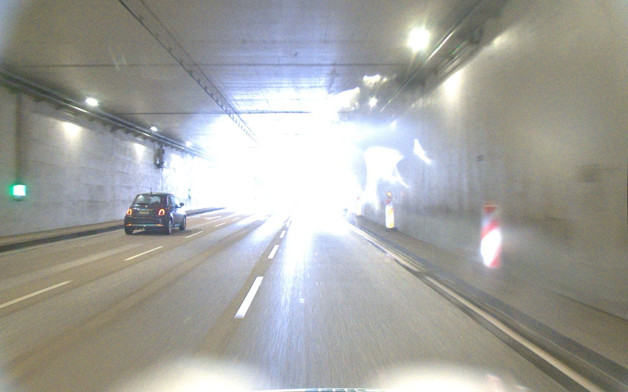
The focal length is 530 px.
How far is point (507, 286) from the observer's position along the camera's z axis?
7654mm

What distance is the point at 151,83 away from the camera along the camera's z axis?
17865 mm

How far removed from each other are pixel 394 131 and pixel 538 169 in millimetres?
12729

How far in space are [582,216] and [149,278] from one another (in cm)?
705

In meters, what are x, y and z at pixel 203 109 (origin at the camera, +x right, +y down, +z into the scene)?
(-5.21, -3.56, 23.71)

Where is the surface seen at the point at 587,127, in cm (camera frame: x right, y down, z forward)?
(346, -80, 680)

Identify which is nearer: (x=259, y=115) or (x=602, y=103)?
(x=602, y=103)

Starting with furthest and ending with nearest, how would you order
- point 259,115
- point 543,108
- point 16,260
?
point 259,115 → point 16,260 → point 543,108

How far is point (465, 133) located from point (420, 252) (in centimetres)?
281

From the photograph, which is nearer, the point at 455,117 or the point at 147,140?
the point at 455,117

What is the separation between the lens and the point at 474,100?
11166mm

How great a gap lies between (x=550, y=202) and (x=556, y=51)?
2.09 meters

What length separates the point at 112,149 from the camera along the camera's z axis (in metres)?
24.6

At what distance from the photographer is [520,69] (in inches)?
346

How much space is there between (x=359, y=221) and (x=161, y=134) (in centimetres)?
1437

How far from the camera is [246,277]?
9540 millimetres

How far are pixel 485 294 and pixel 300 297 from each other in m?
2.77

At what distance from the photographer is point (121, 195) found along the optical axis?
25.6m

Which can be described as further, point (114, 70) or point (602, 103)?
point (114, 70)

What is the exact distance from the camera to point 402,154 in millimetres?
19365

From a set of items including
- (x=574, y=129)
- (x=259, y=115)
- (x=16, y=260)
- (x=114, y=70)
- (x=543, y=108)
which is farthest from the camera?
(x=259, y=115)

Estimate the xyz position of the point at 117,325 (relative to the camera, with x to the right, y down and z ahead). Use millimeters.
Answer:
(-2326, 1460, 6105)

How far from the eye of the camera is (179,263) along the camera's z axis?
11.4 metres
